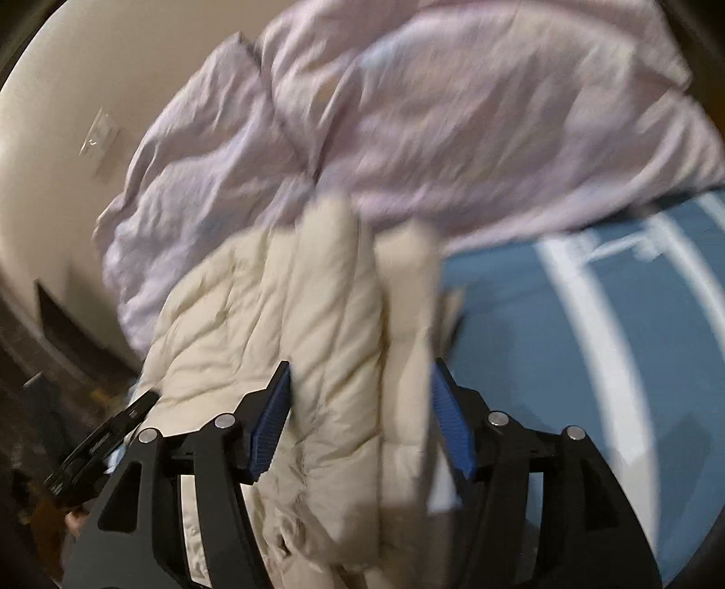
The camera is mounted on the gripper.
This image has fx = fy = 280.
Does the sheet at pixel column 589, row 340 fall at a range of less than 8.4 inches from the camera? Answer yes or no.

yes

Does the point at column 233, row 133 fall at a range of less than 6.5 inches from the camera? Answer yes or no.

no

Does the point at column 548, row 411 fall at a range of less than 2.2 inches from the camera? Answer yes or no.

no

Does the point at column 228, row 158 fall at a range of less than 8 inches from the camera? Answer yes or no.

no

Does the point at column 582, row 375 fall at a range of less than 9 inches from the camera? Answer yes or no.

yes

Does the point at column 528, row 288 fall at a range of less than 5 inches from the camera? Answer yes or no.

no

